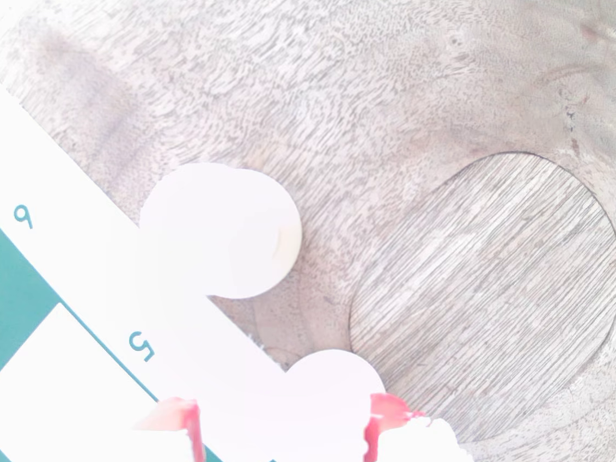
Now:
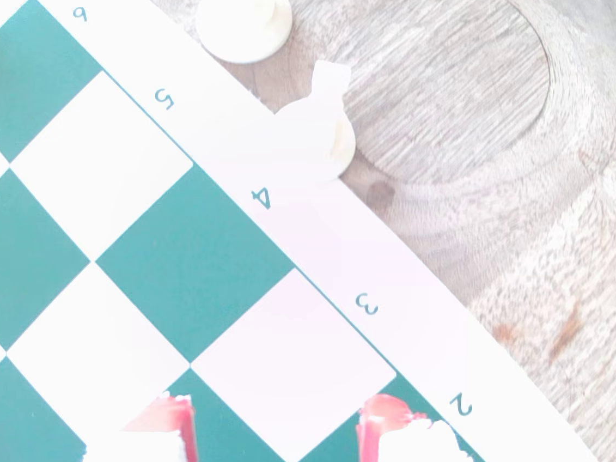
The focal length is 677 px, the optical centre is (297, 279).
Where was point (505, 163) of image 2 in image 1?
[560, 406]
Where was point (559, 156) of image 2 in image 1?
out of view
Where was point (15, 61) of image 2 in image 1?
out of view
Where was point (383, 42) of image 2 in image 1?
[421, 262]
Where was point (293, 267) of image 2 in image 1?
out of view
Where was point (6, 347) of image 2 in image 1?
out of view
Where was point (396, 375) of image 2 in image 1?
out of view
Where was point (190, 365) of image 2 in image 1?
out of view
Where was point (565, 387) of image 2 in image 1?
out of view
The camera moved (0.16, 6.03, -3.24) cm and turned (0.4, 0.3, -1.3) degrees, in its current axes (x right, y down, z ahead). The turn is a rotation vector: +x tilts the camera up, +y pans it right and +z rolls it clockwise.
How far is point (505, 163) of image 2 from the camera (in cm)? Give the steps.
Same point in image 1: (560, 406)
Lens distortion: too large to triangulate
Depth by eye ≈ 16.7 cm
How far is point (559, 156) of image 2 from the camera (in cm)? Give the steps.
Same point in image 1: out of view, so can't triangulate
Depth by eye ≈ 16.6 cm
